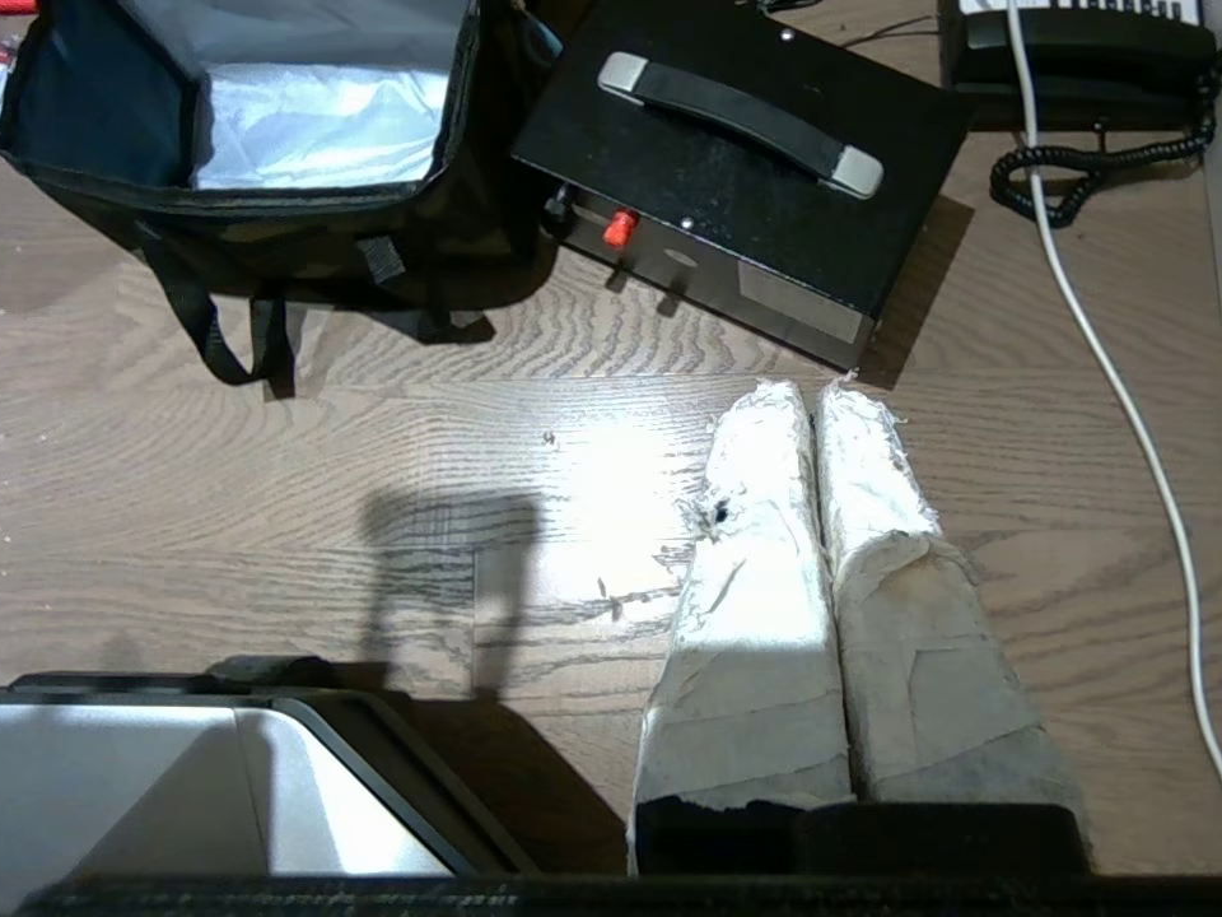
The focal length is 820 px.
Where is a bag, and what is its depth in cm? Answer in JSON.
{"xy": [301, 242], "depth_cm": 56.9}
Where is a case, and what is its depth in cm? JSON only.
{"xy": [746, 192], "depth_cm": 54.3}
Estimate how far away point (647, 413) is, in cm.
67.2
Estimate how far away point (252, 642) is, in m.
0.649
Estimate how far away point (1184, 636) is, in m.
0.632
